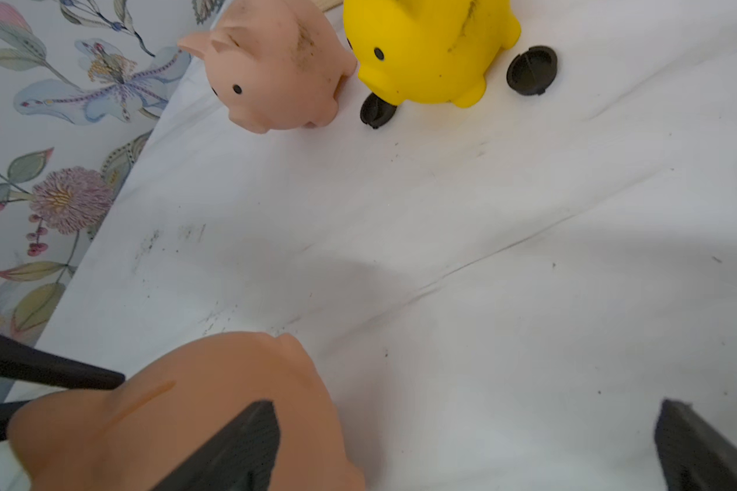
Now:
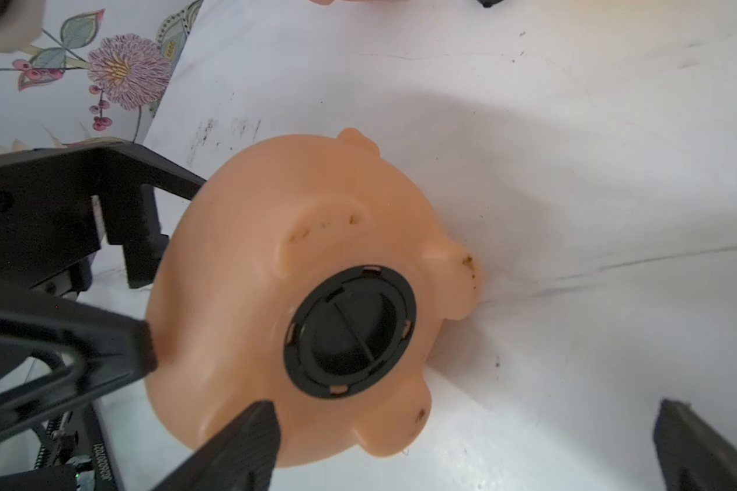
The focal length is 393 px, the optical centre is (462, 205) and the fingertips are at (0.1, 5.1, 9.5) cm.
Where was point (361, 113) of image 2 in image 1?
[290, 208]
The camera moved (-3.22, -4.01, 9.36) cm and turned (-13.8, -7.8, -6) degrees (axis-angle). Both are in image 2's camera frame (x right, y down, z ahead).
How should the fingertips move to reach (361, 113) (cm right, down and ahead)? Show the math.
Same point in image 1: (290, 208)
Lens distortion: small, but non-square pixels can throw off triangulation
Depth by eye ≈ 25.6 cm
Right of the camera ≈ -6.6 cm
Down from the camera ≈ -5.6 cm
From the fingertips = (right, down, depth) − fingertips = (-6.6, -5.6, 25.6) − (0.1, 5.1, 9.5) = (-6.7, -10.7, 16.1) cm
If I closed now, would that point be between the fingertips? no
